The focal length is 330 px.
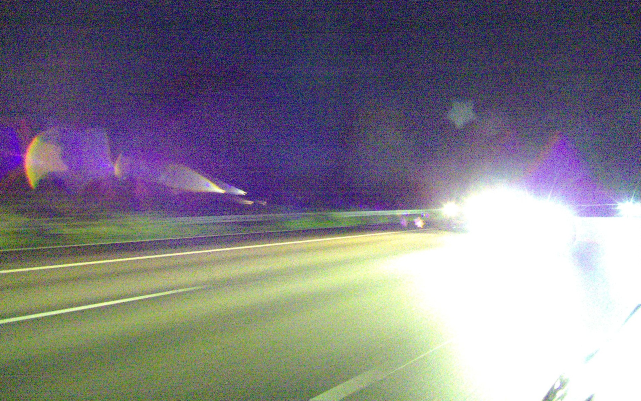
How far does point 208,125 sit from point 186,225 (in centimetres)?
577

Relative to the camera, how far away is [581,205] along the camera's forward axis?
58.5m

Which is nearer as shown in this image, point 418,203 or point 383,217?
point 383,217

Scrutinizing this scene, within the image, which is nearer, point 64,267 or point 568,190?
point 64,267

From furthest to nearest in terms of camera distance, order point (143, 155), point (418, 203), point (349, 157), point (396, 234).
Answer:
point (349, 157) > point (418, 203) > point (143, 155) > point (396, 234)

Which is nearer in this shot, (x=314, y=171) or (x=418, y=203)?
(x=314, y=171)

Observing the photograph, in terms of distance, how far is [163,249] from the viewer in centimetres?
987

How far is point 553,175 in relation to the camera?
68.1m

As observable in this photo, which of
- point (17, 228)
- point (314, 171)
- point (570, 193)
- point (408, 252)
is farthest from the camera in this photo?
point (570, 193)

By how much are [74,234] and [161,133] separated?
8207 mm

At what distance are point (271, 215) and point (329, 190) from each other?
8.31 m

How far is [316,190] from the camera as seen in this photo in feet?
78.3

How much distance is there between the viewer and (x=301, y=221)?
17.6 meters

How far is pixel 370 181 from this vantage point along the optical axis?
30372 millimetres

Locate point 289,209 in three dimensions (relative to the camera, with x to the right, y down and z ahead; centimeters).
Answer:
(-173, 78, 2137)

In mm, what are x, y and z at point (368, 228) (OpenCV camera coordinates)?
(2739, 1608, 17440)

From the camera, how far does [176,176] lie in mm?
17622

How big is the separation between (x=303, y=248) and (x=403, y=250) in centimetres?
300

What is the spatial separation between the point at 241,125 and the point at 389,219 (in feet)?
37.9

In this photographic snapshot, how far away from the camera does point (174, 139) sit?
17573mm

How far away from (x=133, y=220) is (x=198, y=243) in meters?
3.40

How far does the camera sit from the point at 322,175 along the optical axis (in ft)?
81.8

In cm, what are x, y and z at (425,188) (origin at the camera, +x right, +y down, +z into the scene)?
(1113, -78, 3383)
